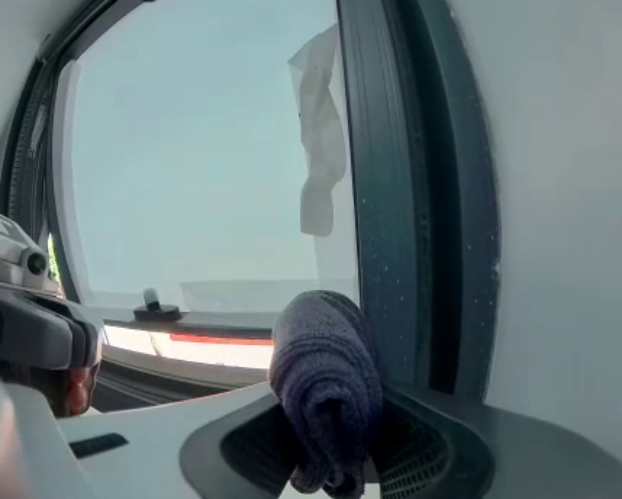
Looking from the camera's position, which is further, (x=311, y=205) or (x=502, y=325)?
(x=311, y=205)

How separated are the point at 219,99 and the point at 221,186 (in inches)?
5.50

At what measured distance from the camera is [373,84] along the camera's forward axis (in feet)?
0.351

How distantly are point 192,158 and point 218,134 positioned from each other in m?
0.060

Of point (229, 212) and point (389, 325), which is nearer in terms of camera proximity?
point (389, 325)

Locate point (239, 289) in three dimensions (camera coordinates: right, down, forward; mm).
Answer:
(-118, 64, 355)

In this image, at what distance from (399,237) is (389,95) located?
0.079 metres

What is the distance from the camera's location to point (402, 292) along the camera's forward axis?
105mm

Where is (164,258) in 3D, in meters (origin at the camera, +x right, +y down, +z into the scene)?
(-0.273, 0.012, 0.380)

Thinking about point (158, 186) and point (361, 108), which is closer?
point (361, 108)

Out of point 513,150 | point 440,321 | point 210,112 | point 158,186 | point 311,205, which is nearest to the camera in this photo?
point 513,150

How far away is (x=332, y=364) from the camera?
6.0 centimetres

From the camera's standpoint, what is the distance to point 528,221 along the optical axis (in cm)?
5.6

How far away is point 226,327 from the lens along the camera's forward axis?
0.329m

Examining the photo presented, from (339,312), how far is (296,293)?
0.831 ft

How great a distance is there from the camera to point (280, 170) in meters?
0.305

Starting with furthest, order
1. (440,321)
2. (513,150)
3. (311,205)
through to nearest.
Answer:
(311,205) > (440,321) > (513,150)

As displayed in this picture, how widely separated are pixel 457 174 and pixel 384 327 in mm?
82

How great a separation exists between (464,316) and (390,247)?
1.93 inches

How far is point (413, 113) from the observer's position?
101mm

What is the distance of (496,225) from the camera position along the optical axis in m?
0.072

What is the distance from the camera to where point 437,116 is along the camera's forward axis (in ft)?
0.299

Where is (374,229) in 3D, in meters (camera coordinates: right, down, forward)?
(0.032, -0.010, 0.108)
